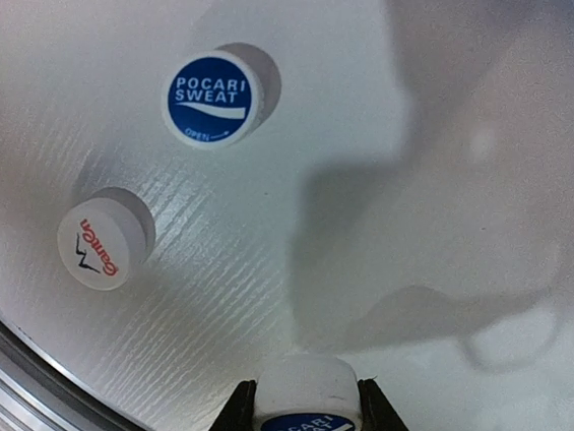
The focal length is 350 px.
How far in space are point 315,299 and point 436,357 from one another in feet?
0.22

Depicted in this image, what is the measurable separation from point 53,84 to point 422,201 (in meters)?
0.14

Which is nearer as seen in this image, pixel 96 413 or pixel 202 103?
pixel 202 103

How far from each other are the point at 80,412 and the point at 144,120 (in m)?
0.16

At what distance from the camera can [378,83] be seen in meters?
0.11

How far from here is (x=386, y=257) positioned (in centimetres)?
12.3

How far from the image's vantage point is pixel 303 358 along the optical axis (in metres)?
0.09

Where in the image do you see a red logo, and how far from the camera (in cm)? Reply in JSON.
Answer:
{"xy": [97, 244], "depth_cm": 10.6}

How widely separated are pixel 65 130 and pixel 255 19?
0.256ft

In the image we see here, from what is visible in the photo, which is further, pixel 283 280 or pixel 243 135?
pixel 283 280

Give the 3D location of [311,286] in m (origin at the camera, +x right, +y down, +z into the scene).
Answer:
(0.009, 0.026, 0.125)

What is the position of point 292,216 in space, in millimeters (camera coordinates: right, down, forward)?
(2, 0, 118)

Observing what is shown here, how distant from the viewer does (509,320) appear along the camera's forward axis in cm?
13.4

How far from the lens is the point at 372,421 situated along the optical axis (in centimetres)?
6.9

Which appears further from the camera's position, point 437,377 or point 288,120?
point 437,377

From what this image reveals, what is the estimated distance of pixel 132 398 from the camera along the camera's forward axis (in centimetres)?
13.9

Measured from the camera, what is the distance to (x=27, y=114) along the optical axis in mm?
104

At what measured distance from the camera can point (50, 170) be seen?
0.11 metres
